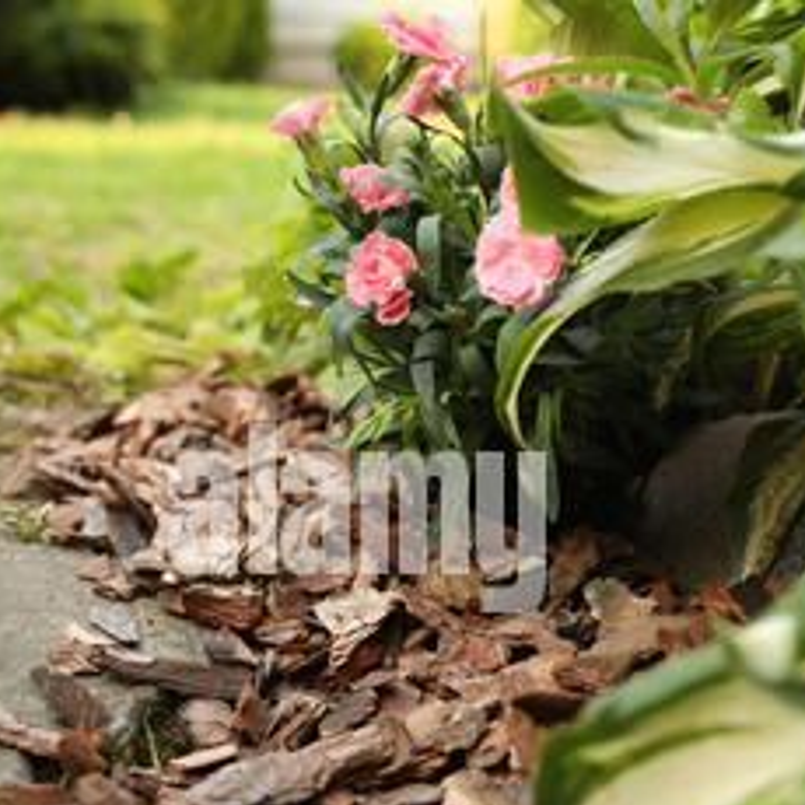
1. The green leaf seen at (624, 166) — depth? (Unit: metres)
0.98 metres
